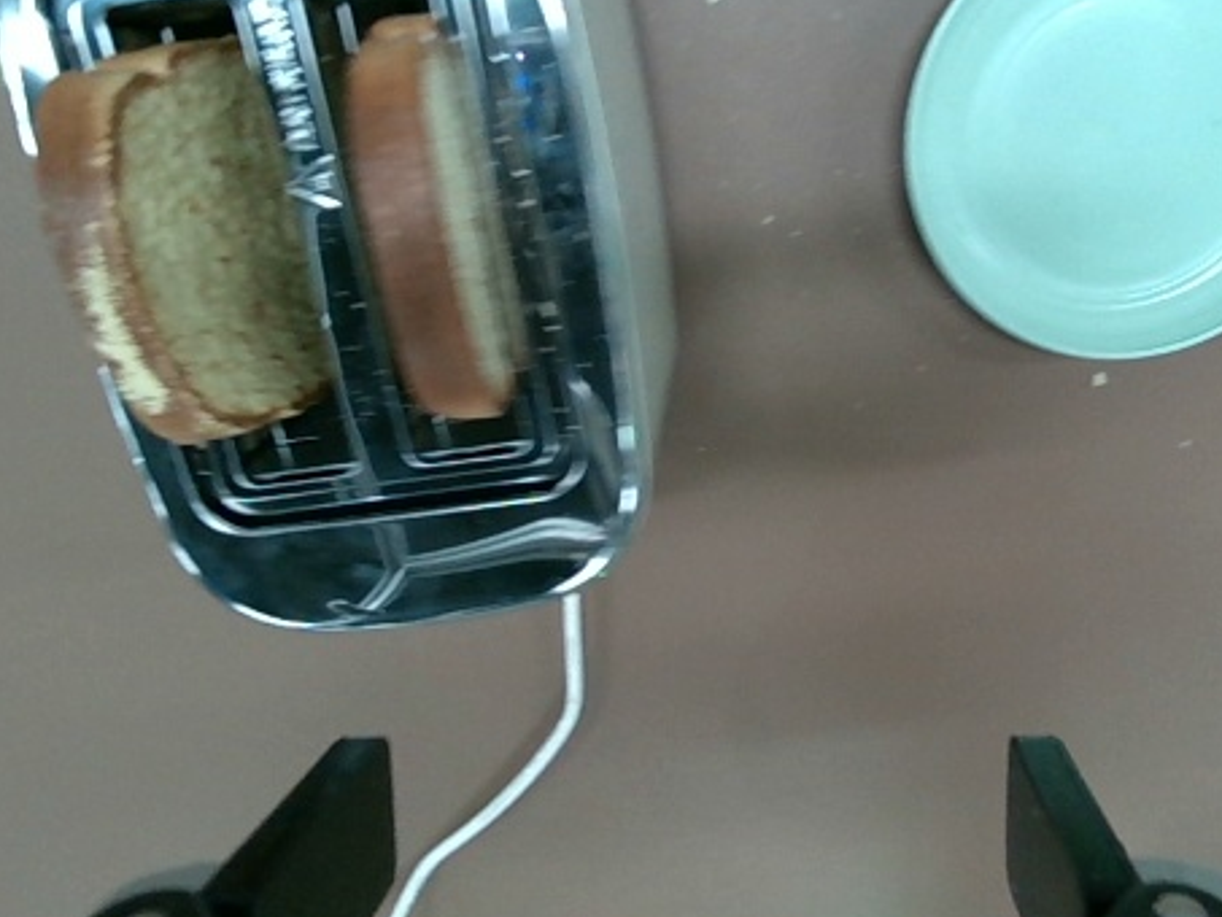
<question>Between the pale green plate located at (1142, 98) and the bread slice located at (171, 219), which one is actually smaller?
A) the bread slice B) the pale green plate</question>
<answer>A</answer>
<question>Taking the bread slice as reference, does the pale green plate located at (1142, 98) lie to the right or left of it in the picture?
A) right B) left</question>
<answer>A</answer>
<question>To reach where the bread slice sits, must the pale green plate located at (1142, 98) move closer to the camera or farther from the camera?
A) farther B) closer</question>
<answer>B</answer>
